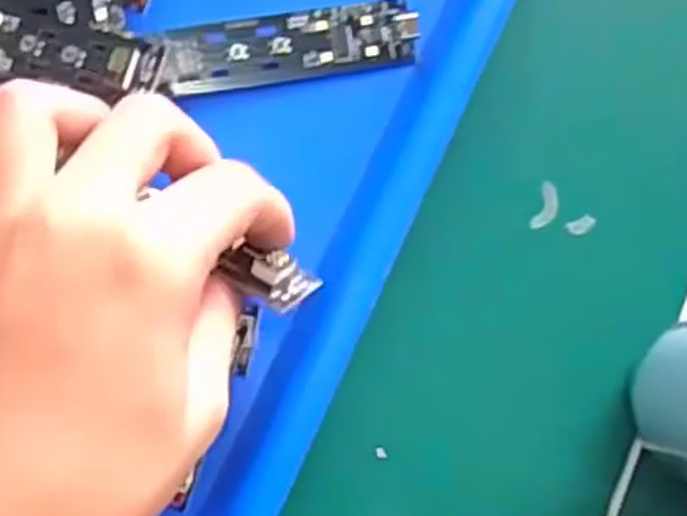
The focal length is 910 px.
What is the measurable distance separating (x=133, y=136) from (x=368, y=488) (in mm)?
147

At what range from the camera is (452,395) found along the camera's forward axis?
1.066ft

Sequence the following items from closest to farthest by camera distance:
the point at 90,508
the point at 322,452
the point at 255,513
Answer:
the point at 90,508 → the point at 255,513 → the point at 322,452

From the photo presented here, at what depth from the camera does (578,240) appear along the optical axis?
336 millimetres

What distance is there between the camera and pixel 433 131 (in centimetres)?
30.8

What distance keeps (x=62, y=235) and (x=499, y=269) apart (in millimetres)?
175

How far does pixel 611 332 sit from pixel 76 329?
201 millimetres

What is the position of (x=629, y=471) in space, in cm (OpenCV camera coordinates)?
(9.6, 7.2, 32.0)

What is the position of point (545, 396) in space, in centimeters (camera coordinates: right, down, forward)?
(7.0, 4.8, 32.7)

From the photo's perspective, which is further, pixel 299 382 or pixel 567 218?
pixel 567 218

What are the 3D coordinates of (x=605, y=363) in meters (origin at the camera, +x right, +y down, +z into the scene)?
(0.090, 0.037, 0.328)

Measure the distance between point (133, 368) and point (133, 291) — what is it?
0.69 inches

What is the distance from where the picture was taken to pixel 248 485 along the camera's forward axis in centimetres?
27.5

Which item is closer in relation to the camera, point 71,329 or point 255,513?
point 71,329

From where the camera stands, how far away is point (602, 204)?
33.8 centimetres

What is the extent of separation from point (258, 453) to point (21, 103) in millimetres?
125

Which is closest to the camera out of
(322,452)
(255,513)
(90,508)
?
(90,508)

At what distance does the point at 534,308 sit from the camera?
1.090ft

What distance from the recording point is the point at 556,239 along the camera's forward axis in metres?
0.335

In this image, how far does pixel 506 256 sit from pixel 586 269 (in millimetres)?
28

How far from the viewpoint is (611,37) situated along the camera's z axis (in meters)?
0.353

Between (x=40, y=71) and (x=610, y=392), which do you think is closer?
(x=40, y=71)

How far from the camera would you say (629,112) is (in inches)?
13.64
